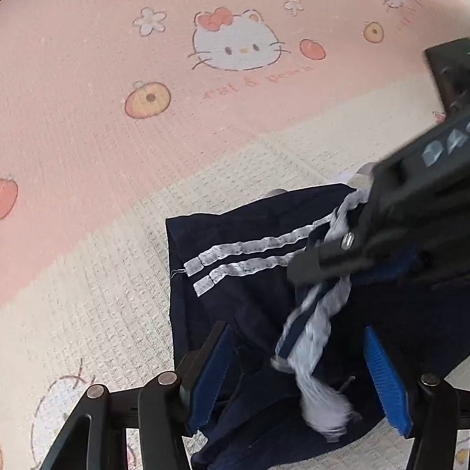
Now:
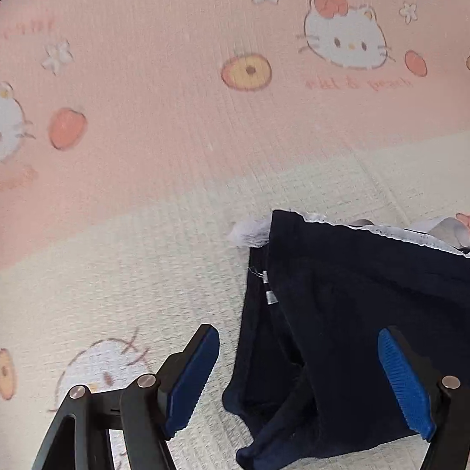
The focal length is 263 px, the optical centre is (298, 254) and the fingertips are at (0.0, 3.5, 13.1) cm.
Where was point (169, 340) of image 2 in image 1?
[110, 363]
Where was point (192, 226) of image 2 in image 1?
[114, 248]
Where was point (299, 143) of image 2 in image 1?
[204, 147]
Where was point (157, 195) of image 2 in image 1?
[83, 231]
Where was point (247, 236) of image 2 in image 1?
[165, 241]
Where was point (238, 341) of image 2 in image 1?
[173, 346]
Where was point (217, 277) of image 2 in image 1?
[142, 287]
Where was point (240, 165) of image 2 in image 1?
[152, 182]
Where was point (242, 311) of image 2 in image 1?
[170, 313]
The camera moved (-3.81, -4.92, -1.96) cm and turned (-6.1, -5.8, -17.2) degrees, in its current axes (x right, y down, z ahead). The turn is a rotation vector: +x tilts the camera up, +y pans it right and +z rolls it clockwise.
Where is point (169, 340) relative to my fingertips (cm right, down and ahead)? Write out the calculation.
Same point in image 1: (110, 363)
Lens distortion: significant, but it mostly cancels in the depth
With the camera's turn undone = (110, 363) rotated by (6.1, 5.8, 17.2) degrees = (134, 275)
Shift in y = 275 − 340 = -65 px
Pixels from centre = 275 − 254 = 21 px
Depth = (focal length × move down − pixels from centre × move ahead) / shift = (263 × (-4.92) − 21 × (-1.96)) / (-65) = (-1293.96 − (-41.16)) / (-65) = -1252.8 / (-65) = 19.3 cm
Right of the camera ≈ -10.9 cm
Down from the camera ≈ 7.2 cm
From the fingertips = (right, down, depth) − fingertips = (-10.9, 7.2, 19.3) − (0.0, 3.5, 13.1) = (-10.9, 3.7, 6.2) cm
Is that point where the fingertips would close? no
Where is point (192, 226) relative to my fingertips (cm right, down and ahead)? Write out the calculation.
Same point in image 1: (114, 248)
Lens distortion: too large to triangulate
Depth ≈ 23.8 cm
Right of the camera ≈ -10.2 cm
Down from the camera ≈ -2.7 cm
From the fingertips = (right, down, depth) − fingertips = (-10.2, -2.7, 23.8) − (0.0, 3.5, 13.1) = (-10.2, -6.2, 10.7) cm
Is that point where the fingertips would close? no
